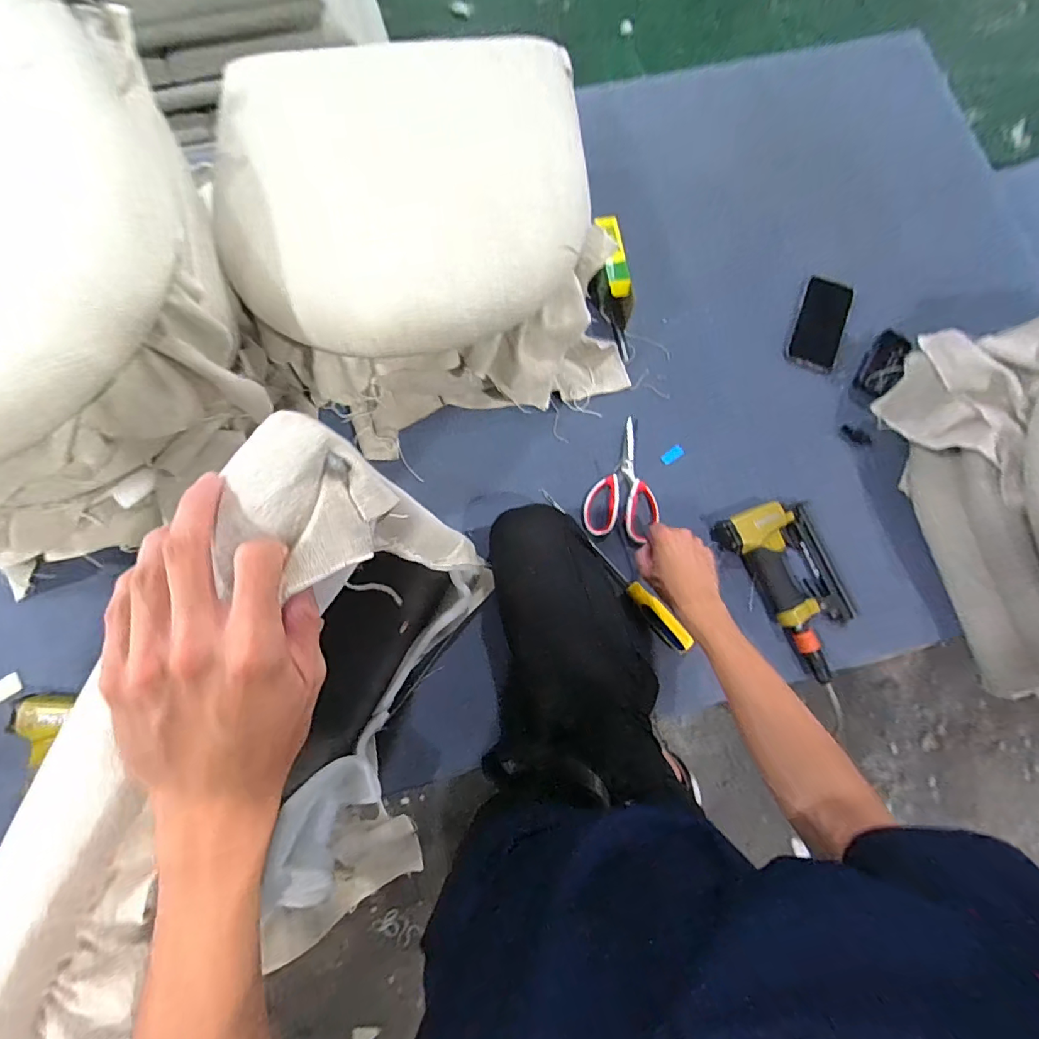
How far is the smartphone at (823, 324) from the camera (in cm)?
79.0
